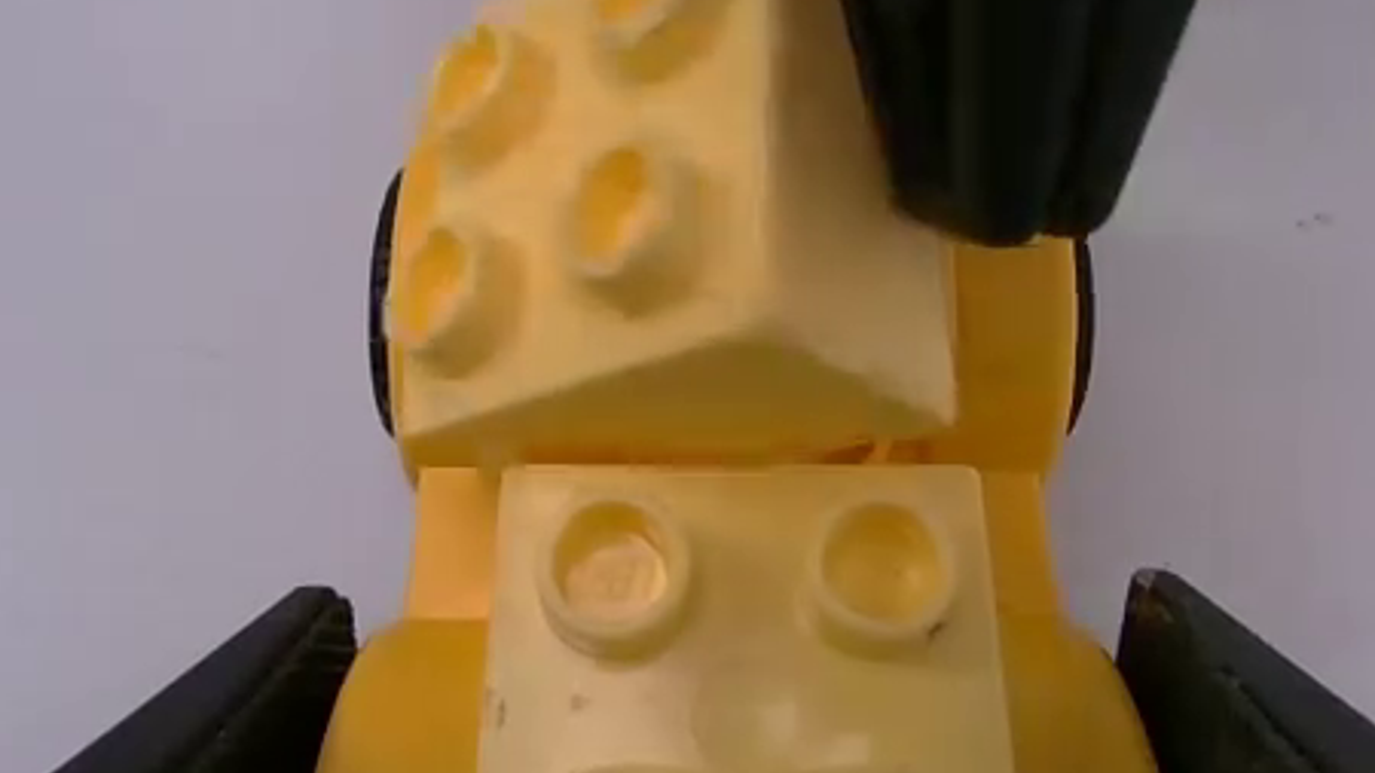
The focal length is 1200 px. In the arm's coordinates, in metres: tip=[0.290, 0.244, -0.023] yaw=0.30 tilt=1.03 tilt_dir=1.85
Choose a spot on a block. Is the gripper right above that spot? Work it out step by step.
Block: at (615, 200)
Going straight down, the gripper lands at: (733, 648)
Offset right in the image ≈ -0.007 m
Offset up in the image ≈ 0.017 m
Image right, in the arm's axes = (cos(yaw), sin(yaw)) = (cos(0.30), sin(0.30)) = (0.955, 0.296)
Image up, in the arm's axes = (-sin(yaw), cos(yaw)) = (-0.296, 0.955)
Move = offset right * image right + offset up * image up = -0.007 * (0.955, 0.296) + 0.017 * (-0.296, 0.955) = (-0.012, 0.014) m
Target = tip + move = (0.290, 0.244) + (-0.012, 0.014) = (0.278, 0.258) m
Length of the move = sqrt((-0.012)^2 + 0.014^2) = 0.018 m
Lined up (within 0.02 m)? 0.018 < 0.02, so yes
